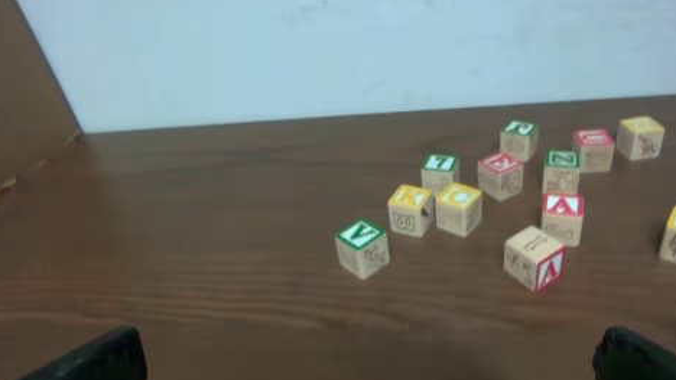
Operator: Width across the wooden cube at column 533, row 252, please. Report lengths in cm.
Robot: 4.5 cm.
